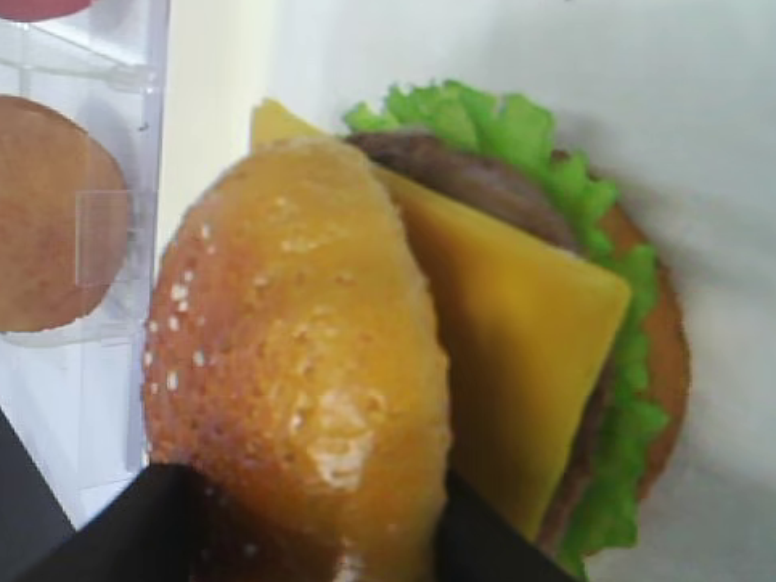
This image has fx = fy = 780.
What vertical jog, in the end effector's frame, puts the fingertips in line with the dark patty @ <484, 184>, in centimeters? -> 4.6 cm up
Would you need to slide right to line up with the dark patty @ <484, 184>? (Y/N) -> Y
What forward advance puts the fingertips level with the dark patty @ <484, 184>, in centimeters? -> About 2.1 cm
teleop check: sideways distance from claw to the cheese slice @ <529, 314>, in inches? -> 1.2 in right
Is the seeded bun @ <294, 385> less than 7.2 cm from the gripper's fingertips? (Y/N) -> Y
